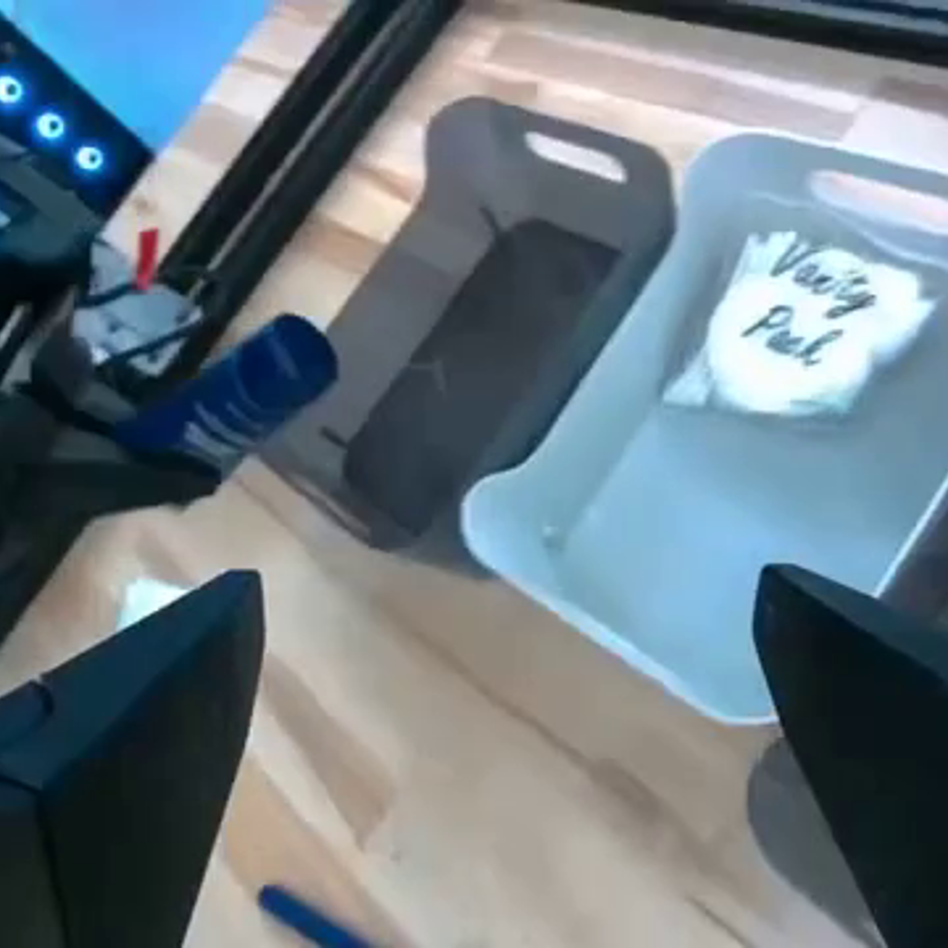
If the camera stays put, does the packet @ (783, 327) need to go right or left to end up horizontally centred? left
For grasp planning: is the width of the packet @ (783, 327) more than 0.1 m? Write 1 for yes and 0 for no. 0
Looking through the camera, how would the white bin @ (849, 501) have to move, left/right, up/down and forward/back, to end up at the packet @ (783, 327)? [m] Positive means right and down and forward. (-0.025, -0.068, 0.001)
